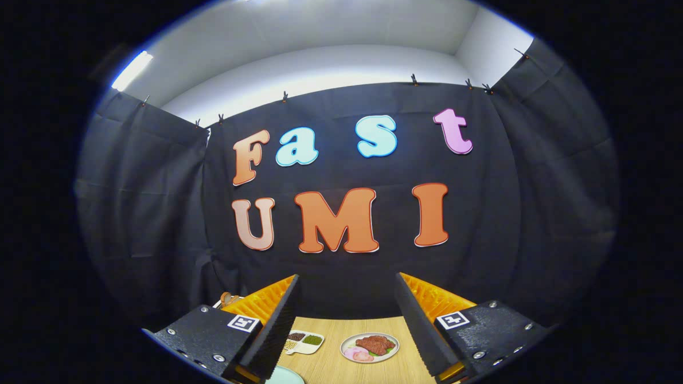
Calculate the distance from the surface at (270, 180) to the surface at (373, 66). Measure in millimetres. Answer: Approx. 1064 millimetres.
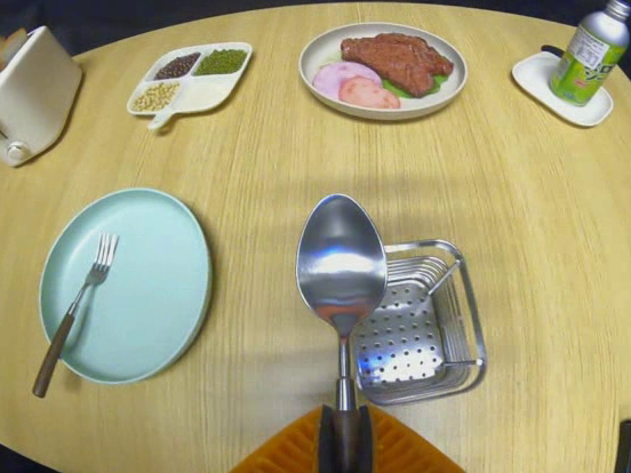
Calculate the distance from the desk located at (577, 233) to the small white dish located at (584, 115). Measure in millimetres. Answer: Approx. 208 millimetres.
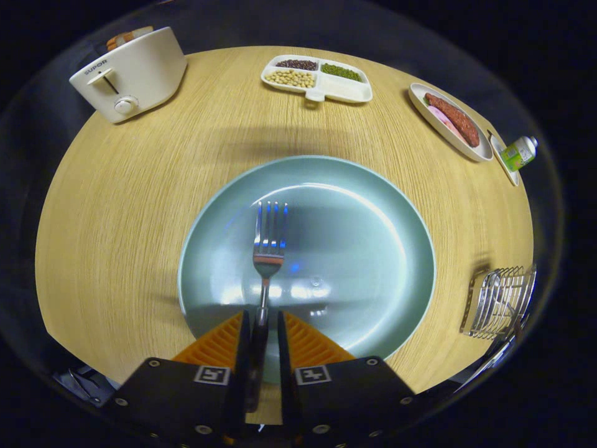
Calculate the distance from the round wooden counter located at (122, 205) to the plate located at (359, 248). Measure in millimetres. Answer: Approx. 248 millimetres.
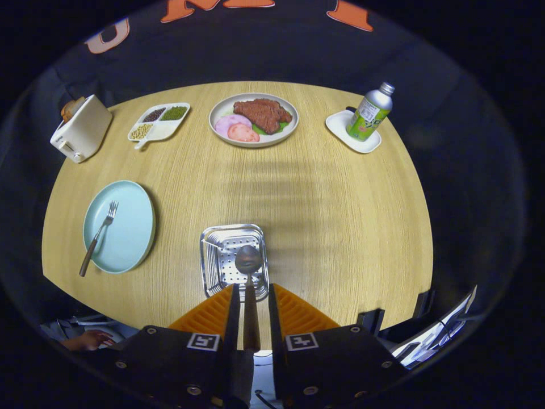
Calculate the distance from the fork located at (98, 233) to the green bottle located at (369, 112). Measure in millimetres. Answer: Approx. 632 millimetres.
